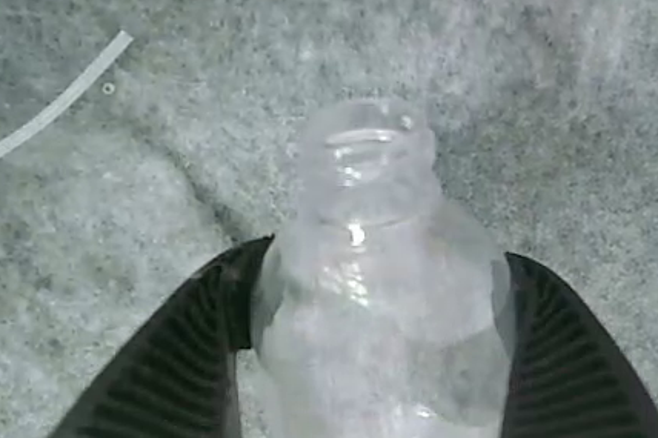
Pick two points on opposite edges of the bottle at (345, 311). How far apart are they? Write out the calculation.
Real span ~ 4.4 cm
Edges: (252, 311), (512, 311)
Apparent span = 512 - 252 = 260 px
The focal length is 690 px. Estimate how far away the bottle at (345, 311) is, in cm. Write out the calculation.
Distance = focal length * real span / apparent span = 690 * 4.4 / 260 = 11.7 cm
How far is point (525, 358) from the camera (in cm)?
10.1
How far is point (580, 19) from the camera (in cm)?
16.8
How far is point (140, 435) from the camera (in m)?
0.084
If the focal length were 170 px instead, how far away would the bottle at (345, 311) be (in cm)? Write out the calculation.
Distance = focal length * real span / apparent span = 170 * 4.4 / 260 = 2.9 cm
